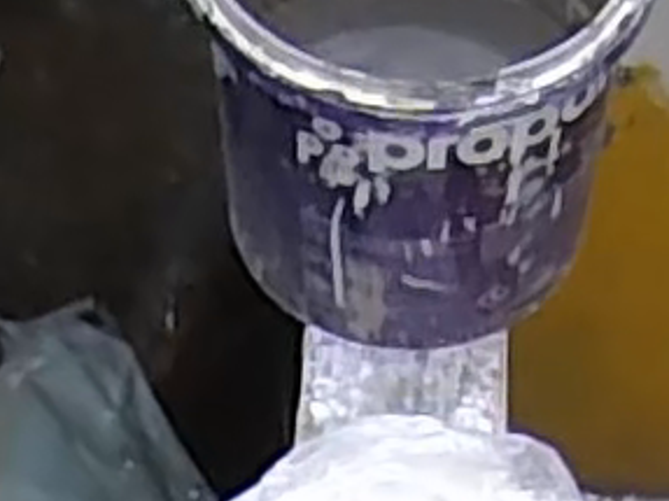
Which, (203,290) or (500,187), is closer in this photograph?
(500,187)

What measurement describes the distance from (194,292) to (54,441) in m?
0.147

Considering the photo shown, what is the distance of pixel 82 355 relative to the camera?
3.546 ft

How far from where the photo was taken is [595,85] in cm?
59.7

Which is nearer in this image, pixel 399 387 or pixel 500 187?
pixel 500 187

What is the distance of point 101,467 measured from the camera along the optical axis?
1.032 m

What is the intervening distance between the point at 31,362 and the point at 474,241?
544mm

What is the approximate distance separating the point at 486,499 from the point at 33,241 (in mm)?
645

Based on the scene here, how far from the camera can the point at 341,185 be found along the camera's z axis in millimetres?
618

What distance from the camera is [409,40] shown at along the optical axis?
0.770m

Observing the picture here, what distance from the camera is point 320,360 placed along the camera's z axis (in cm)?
71.6

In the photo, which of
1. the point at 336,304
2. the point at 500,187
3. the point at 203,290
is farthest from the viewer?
the point at 203,290

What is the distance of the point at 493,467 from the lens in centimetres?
61.7

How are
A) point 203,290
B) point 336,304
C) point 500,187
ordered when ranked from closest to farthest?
point 500,187
point 336,304
point 203,290

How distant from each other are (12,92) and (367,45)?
0.389 meters

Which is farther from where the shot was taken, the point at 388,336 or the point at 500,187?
the point at 388,336

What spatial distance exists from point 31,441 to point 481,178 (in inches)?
19.50

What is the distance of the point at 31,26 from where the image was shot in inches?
40.30

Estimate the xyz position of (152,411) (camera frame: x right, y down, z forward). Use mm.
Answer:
(-130, 115, 1108)

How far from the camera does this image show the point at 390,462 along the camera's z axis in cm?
58.7

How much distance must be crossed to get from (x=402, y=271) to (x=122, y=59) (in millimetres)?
424

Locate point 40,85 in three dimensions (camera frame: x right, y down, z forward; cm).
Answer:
(-20.3, -11.5, 106.6)

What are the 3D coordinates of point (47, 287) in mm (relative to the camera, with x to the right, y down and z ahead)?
(-225, 29, 1210)
